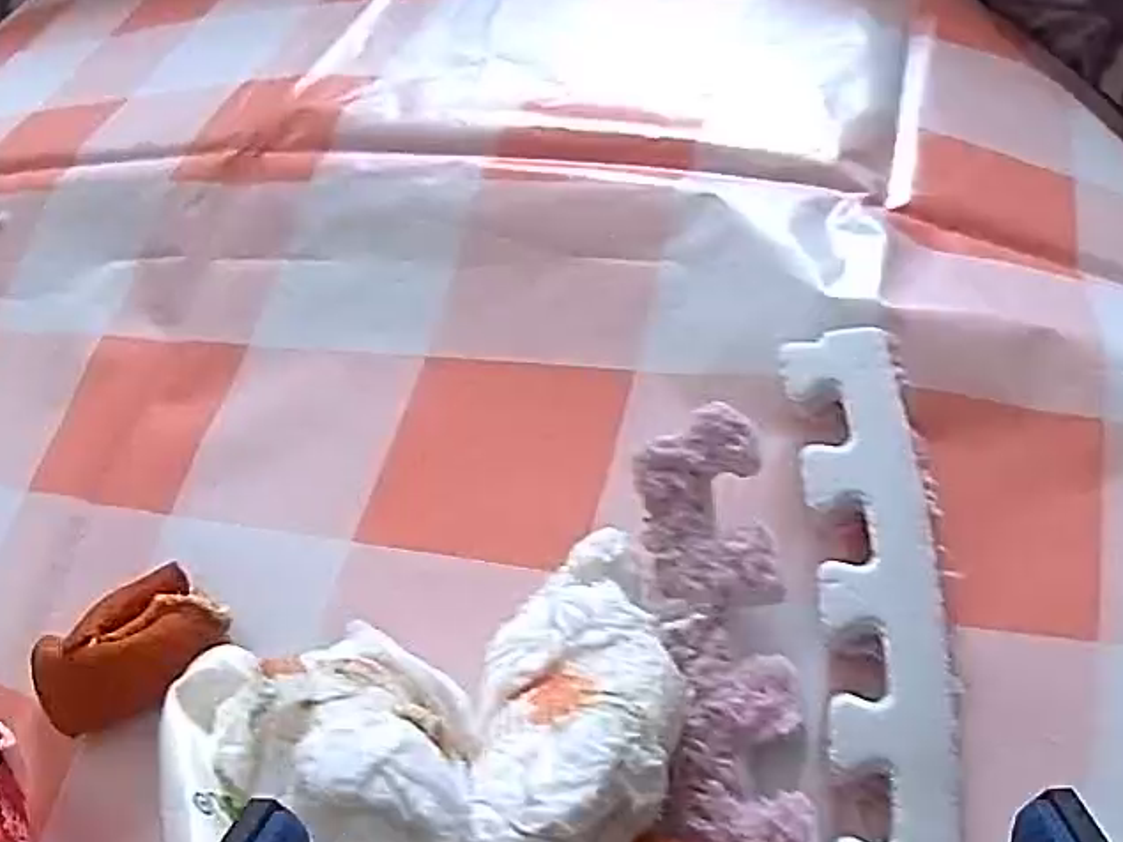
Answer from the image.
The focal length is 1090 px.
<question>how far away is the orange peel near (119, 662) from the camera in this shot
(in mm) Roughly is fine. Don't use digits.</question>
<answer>two hundred twenty-two millimetres</answer>
